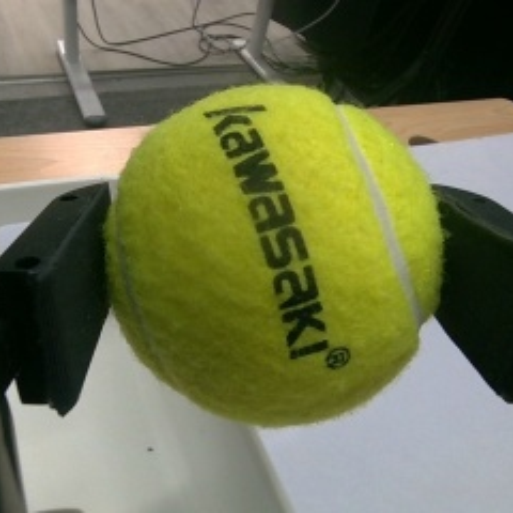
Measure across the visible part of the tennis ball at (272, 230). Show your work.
Real size ≈ 5.3 cm
Edge pixels: (263, 84), (286, 423)
Size in pixels = √((286 − 263)² + (423 − 84)²) = 340 px
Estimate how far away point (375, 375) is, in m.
0.069
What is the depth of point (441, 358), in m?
0.306
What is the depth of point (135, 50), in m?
2.004
